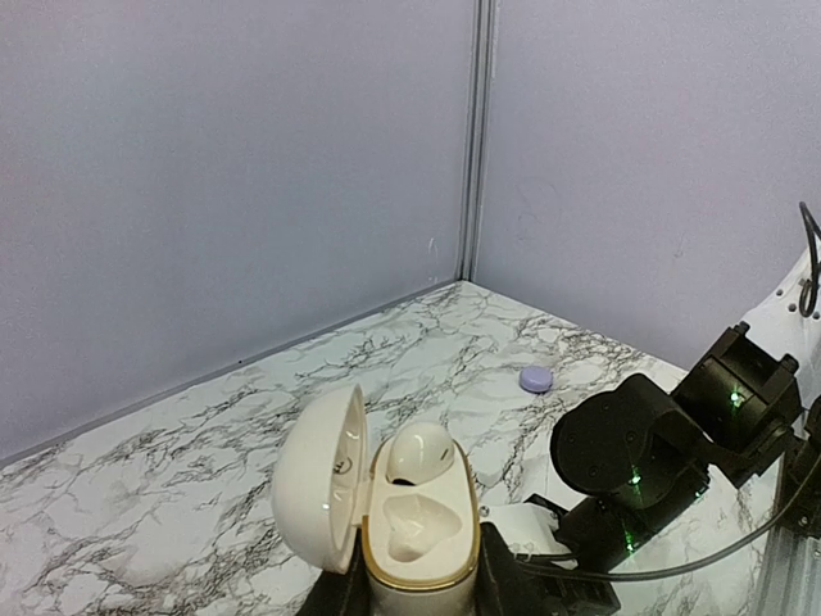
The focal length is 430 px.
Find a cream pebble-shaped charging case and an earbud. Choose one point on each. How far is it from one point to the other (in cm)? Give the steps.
Cream pebble-shaped charging case: pixel (420, 529), depth ≈ 7.7 cm
Earbud: pixel (423, 448), depth ≈ 9.4 cm
Offset across the image ≈ 1.2 cm
Depth offset = 9.4 - 7.7 = 1.7 cm
Total distance = √(offset across the image² + depth offset²) = √(1.2² + 1.7²) = 2.1 cm
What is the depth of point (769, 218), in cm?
51.6
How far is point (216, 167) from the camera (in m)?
0.518
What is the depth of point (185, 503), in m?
0.384
